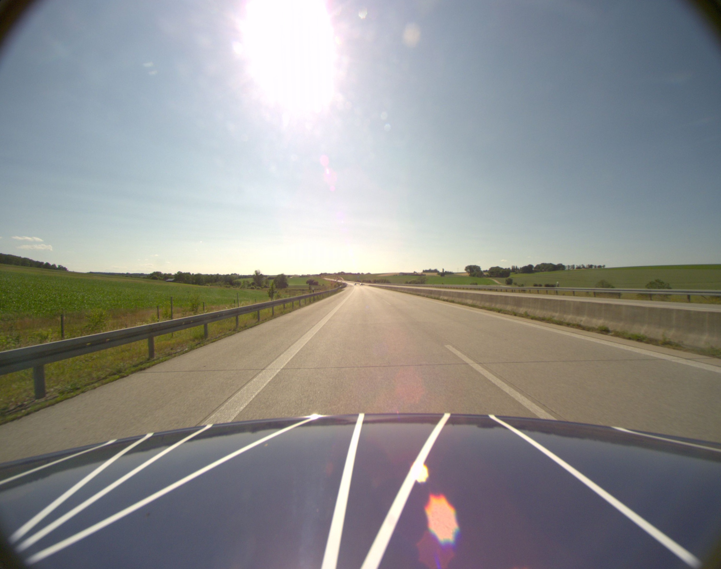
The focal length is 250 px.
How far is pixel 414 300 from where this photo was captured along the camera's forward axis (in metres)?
22.6

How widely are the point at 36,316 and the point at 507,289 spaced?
50158 millimetres

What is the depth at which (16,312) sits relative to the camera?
25414 millimetres

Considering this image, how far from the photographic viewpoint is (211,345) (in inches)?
287

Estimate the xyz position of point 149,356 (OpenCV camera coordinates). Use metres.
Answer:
(-4.80, 1.56, 5.73)

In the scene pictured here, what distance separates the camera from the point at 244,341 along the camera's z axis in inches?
311

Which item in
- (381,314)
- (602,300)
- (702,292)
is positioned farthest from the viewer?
(602,300)

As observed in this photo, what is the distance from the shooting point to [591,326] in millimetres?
7360

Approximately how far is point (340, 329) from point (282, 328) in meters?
2.52

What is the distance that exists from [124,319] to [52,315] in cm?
576

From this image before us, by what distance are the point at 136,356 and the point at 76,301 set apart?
157 ft

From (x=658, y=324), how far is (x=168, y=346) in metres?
12.9

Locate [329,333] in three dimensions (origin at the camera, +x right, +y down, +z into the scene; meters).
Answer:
(-1.12, 1.59, 8.71)

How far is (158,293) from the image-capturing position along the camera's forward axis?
71.0 m

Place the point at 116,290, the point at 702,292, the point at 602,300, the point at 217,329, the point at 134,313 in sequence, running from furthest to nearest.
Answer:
the point at 116,290 → the point at 134,313 → the point at 602,300 → the point at 702,292 → the point at 217,329

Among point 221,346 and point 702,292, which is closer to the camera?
point 221,346

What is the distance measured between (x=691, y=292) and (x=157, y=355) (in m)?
26.0

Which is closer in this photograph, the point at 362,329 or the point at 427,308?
the point at 362,329

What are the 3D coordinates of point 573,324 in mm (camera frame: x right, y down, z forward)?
(6661, 1178, 7977)

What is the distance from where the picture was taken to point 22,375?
354 centimetres

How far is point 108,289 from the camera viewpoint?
58997 millimetres

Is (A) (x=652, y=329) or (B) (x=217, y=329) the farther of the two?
(B) (x=217, y=329)

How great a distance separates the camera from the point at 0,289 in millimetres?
38521
